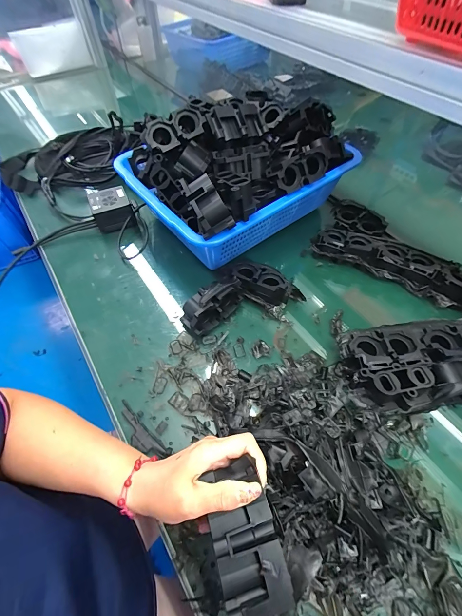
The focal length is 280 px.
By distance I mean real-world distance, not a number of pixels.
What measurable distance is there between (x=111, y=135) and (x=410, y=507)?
0.973 meters

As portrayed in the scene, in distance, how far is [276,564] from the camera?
0.208m

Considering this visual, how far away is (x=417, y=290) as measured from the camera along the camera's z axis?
1.627ft

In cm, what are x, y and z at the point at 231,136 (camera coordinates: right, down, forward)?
(0.1, -28.0, 46.0)

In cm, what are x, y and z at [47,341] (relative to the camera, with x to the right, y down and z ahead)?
(-89.3, 16.4, 136.8)

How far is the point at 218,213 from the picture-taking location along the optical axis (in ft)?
1.302

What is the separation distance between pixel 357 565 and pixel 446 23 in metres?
0.538

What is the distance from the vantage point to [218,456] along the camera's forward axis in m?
0.244

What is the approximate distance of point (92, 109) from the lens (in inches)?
53.03

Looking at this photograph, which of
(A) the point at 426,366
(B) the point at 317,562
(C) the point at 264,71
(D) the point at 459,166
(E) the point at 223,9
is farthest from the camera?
(C) the point at 264,71

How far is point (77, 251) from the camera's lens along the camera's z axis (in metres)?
0.577

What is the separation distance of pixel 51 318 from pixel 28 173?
2.730 feet

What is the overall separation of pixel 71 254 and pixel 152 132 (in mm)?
289

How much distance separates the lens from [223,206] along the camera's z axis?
392 millimetres

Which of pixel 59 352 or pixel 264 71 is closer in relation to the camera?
pixel 264 71

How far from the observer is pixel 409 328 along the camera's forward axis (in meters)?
0.423

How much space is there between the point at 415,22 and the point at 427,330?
36.2 cm

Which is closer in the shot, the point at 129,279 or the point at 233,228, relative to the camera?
the point at 233,228

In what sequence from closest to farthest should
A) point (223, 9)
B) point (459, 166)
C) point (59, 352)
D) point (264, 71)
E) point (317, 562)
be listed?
1. point (317, 562)
2. point (223, 9)
3. point (459, 166)
4. point (264, 71)
5. point (59, 352)

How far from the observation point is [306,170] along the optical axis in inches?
17.78

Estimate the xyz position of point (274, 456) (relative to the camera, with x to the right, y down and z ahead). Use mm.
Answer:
(50, 174, 329)

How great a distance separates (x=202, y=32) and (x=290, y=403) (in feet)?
4.414

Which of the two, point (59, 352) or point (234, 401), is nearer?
point (234, 401)
